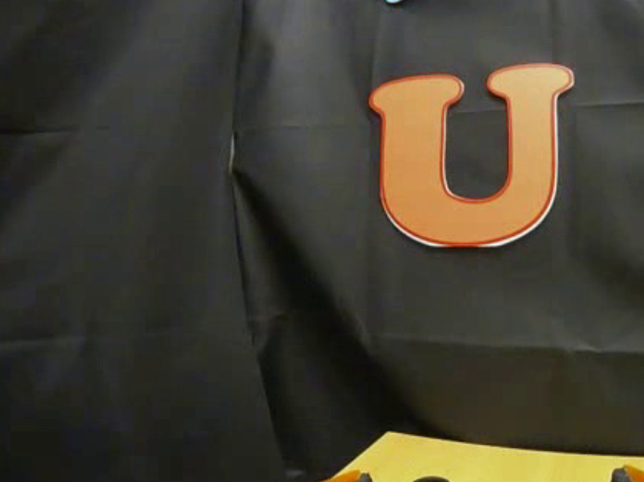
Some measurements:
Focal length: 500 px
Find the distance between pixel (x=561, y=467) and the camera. ~51.1 centimetres
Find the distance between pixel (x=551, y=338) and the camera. ~59.0 centimetres
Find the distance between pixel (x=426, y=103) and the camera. ~75.1 centimetres
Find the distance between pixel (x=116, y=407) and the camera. ~71.5 centimetres
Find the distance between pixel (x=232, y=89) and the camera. ~91.4 centimetres
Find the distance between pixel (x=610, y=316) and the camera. ~54.1 centimetres
